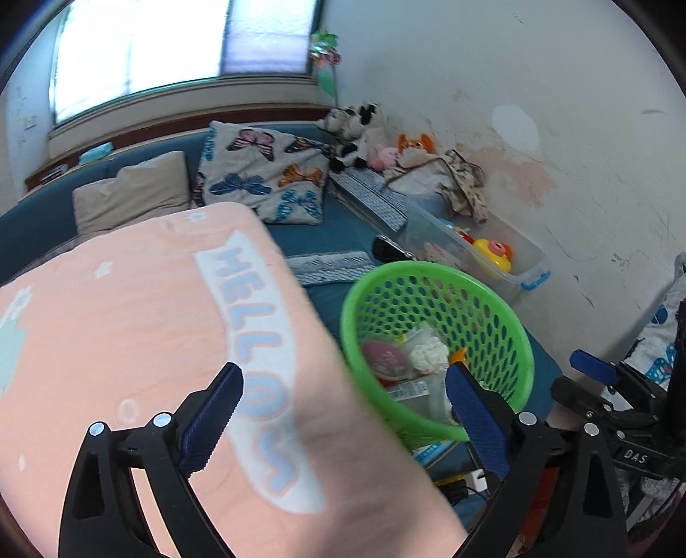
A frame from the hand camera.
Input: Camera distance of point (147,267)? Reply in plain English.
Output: The estimated depth of point (147,267) from the camera is 33.2 cm.
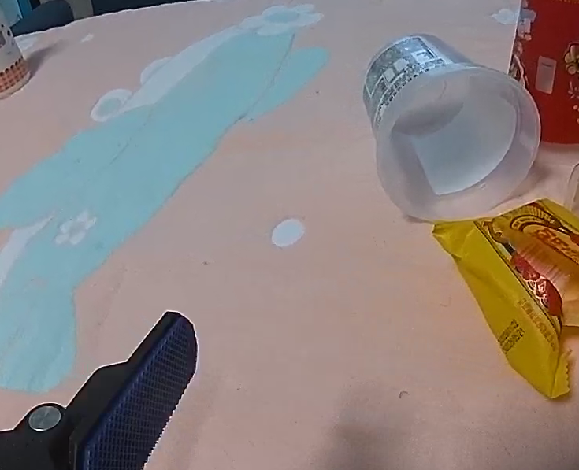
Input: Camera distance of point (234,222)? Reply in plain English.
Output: The estimated depth of point (234,222) from the camera is 30.5 cm.
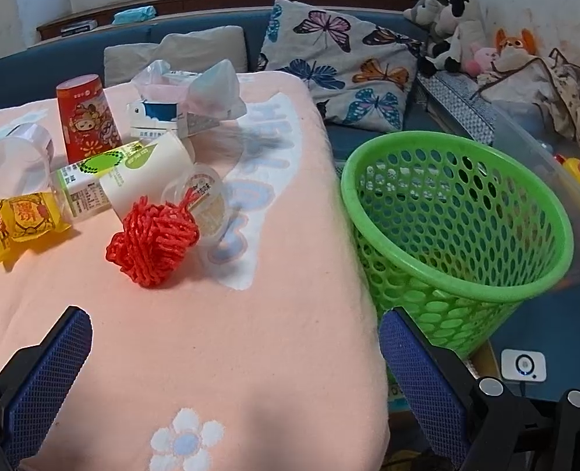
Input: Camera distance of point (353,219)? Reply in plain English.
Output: The estimated depth of point (353,219) from the camera is 31.6 cm.
